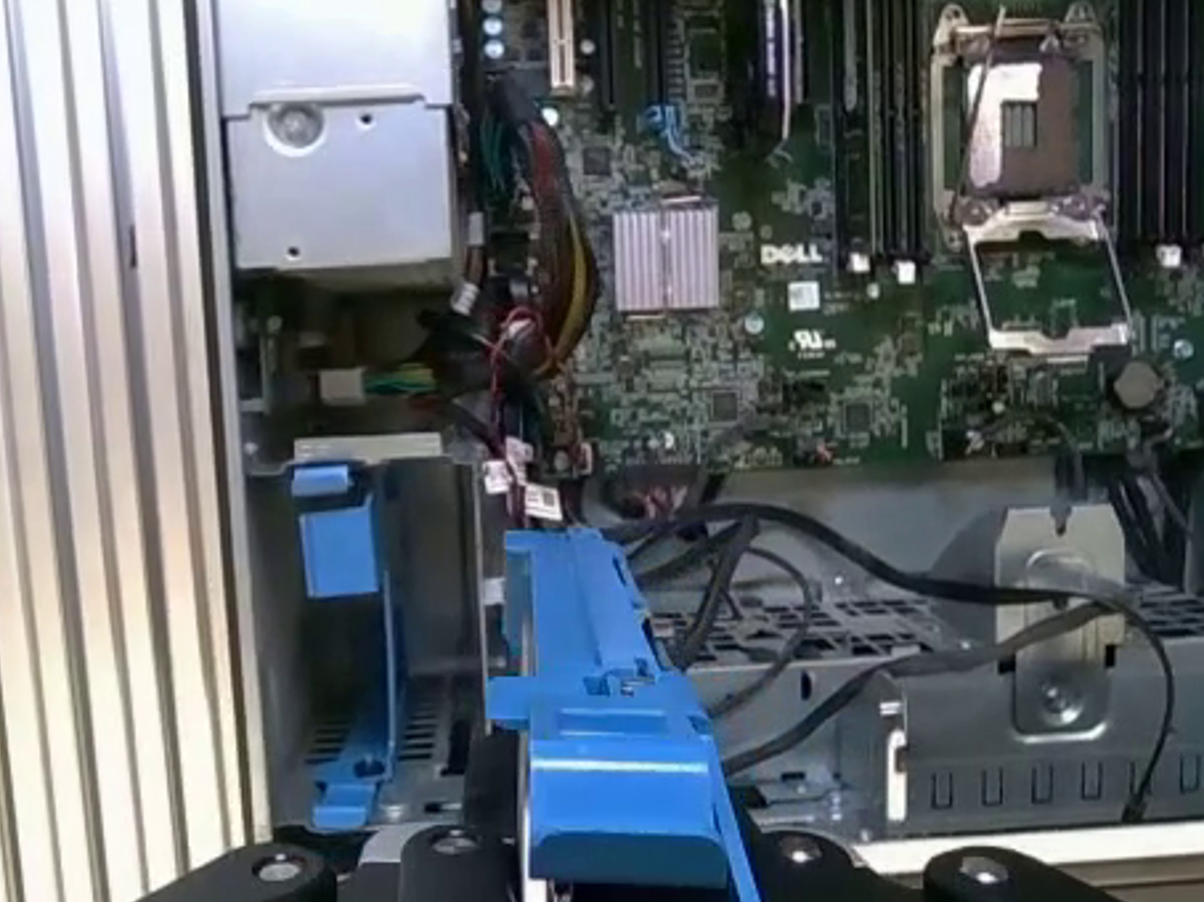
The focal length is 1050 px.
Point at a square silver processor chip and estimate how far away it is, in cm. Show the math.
Position in the image: (661, 245)
Opposite edges: (613, 261), (716, 257)
Span in pixels = √((716 - 613)² + (261 - 257)²) = 103 px
Physical span ≈ 4.5 cm
Distance = focal length · physical span / span in pixels = 1050 · 4.5 / 103 = 45.9 cm
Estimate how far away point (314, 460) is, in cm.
32.2
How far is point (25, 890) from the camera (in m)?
0.503
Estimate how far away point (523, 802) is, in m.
0.115
